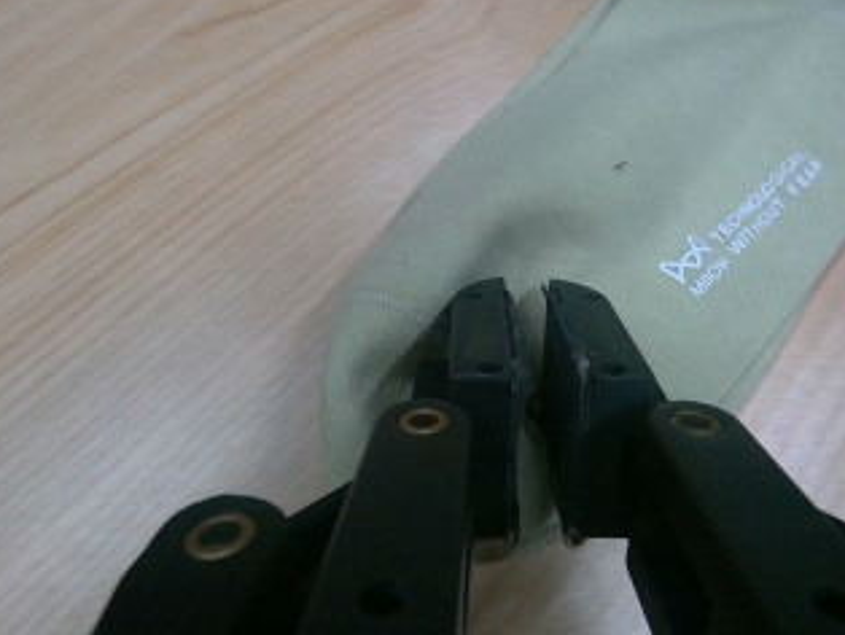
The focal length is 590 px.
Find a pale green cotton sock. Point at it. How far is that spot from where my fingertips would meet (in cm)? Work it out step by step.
Where the fingertips would meet: pixel (521, 351), depth ≈ 11.4 cm
Pale green cotton sock: pixel (671, 176), depth ≈ 11.1 cm
Forward = object depth - fingertip depth = 11.1 - 11.4 = -0.3 cm
Right of the fingertips ≈ 2.9 cm
Down from the fingertips ≈ -3.4 cm
Total distance = √(forward² + right² + down²) = √((-0.3)² + 2.9² + (-3.4)²) = 4.5 cm
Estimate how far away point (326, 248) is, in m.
0.121
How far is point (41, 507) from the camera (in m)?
0.102
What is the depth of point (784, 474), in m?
0.061
